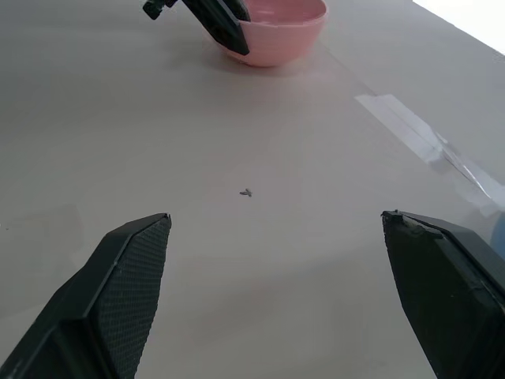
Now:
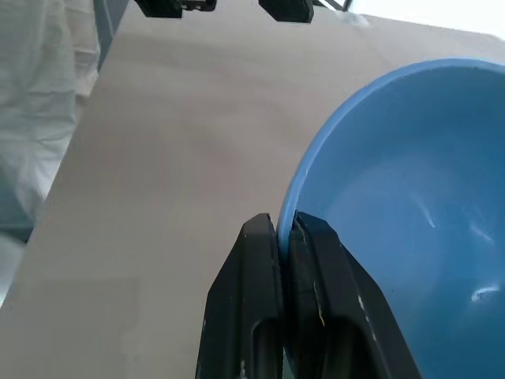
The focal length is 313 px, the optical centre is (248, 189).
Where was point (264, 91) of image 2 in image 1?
[165, 29]
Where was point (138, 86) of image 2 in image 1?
[23, 35]
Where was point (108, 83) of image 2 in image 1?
out of view
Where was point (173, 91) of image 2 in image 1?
[67, 37]
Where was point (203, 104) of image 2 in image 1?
[105, 45]
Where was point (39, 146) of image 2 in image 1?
out of view
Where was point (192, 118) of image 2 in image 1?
[97, 58]
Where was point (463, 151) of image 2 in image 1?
out of view
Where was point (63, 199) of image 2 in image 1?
out of view
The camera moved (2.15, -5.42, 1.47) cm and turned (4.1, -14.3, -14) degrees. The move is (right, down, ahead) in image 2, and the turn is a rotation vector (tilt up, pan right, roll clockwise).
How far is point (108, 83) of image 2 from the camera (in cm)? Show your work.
In image 1: out of view, so can't triangulate
Estimated depth ~ 33.7 cm
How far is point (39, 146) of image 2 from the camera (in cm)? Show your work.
In image 1: out of view, so can't triangulate
Estimated depth ~ 68.9 cm
